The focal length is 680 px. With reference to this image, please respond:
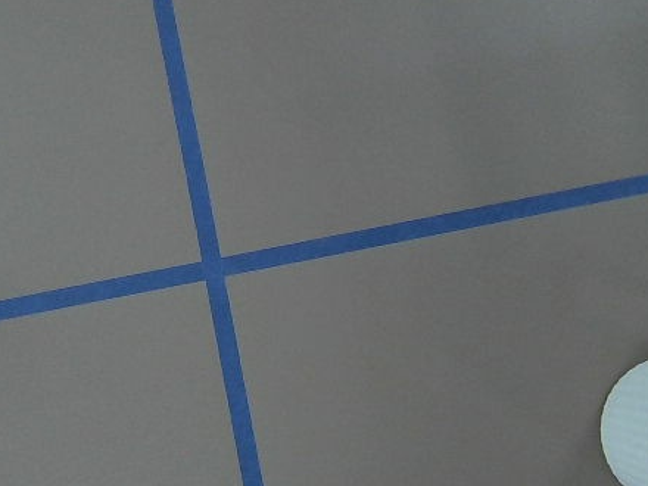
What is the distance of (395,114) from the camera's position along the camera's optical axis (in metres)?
0.362

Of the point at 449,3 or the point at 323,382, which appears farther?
the point at 449,3

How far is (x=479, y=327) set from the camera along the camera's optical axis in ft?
1.141

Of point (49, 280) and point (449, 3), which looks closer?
point (49, 280)

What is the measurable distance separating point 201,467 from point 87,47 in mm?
223

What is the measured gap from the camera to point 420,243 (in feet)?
1.158

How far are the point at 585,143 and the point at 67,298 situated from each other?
0.278 m

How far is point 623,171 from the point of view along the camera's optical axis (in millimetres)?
362

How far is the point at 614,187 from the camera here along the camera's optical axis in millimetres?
361

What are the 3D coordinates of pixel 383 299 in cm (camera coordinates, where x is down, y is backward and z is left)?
(2.9, -34.8, -3.0)

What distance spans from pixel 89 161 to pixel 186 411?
13.7cm

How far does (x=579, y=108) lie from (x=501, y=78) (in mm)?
44

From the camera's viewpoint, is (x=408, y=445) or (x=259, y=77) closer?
(x=408, y=445)

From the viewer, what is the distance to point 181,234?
34.9 cm

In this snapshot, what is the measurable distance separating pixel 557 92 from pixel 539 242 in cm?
8.0

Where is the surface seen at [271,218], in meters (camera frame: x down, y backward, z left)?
(-0.012, -0.352, 0.027)

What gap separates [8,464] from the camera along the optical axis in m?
0.329

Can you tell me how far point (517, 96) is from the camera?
36.6 cm

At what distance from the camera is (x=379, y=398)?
1.117 ft

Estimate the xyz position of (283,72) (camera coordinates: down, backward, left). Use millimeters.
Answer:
(-88, -364, 21)

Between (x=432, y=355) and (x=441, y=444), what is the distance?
0.044m
